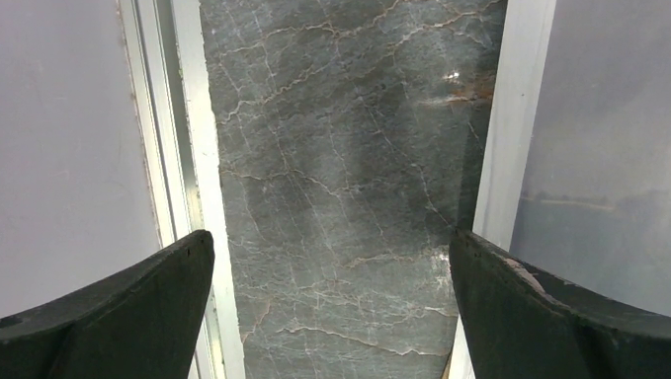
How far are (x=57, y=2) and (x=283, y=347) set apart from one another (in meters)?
0.188

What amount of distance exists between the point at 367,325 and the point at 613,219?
9.7cm

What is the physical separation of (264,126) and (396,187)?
0.055 metres

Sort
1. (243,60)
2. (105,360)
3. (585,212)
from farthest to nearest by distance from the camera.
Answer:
(243,60) > (585,212) > (105,360)

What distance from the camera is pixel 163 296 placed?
10.6 centimetres

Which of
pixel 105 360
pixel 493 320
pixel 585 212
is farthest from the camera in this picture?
pixel 585 212

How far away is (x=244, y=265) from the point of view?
0.188 meters

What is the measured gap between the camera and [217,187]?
7.31 inches

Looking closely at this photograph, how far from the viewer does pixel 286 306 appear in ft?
0.614

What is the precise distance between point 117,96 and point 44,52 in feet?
0.143

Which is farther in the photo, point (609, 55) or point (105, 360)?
point (609, 55)

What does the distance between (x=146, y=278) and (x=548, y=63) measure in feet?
0.402

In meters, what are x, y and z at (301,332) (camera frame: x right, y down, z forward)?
(-0.015, 0.063, 0.189)

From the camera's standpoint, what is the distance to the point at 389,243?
0.160 metres

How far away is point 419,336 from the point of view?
16.9cm

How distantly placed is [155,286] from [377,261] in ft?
0.284

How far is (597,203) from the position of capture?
0.130 metres

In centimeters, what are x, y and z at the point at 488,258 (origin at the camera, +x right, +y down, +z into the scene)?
(4.1, 1.8, 11.4)

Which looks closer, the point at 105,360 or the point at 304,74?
the point at 105,360

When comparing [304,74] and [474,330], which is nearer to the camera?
[474,330]

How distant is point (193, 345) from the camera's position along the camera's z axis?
12.7cm

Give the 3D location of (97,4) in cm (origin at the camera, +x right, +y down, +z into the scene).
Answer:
(-11.9, -9.2, 21.0)

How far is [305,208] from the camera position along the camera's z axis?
168 mm
